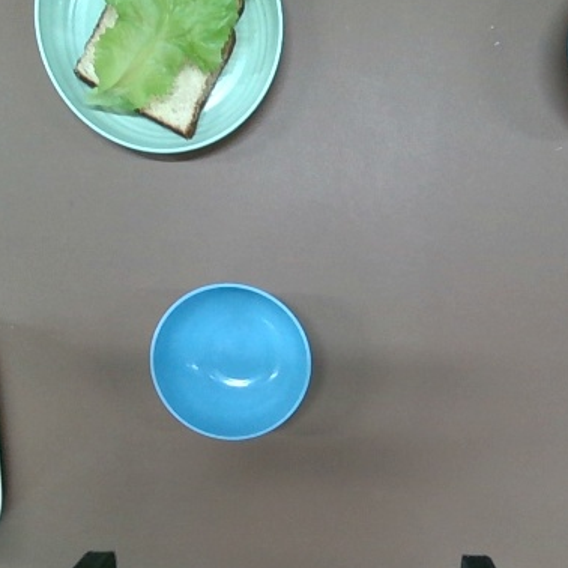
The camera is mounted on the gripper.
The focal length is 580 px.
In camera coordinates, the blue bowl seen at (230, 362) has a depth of 53.5 cm.
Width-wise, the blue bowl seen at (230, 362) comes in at 13.9 cm.
